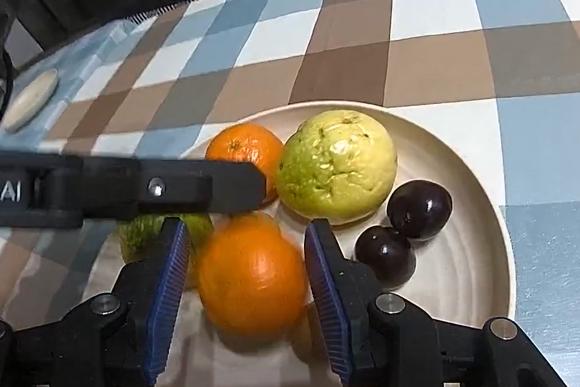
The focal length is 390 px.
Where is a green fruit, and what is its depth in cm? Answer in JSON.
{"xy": [338, 165], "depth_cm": 14.9}
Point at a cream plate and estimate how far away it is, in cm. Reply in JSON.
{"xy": [38, 90], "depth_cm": 84.3}
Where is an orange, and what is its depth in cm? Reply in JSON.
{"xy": [250, 273], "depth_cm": 12.5}
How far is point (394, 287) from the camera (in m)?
0.135
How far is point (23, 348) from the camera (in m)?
0.067
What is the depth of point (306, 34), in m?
0.304
